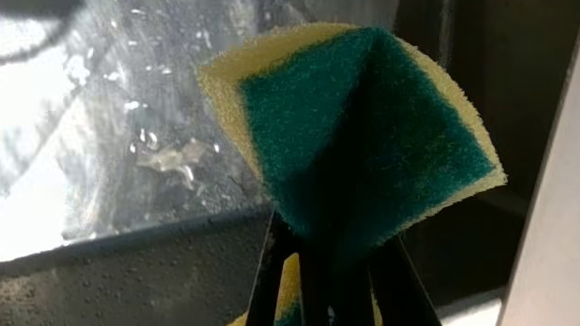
Tell me the distance from the viewpoint to the spot at (23,215). Reply in plain English.
Close to 46.0 centimeters.
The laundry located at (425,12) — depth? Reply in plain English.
This photo doesn't show any laundry.
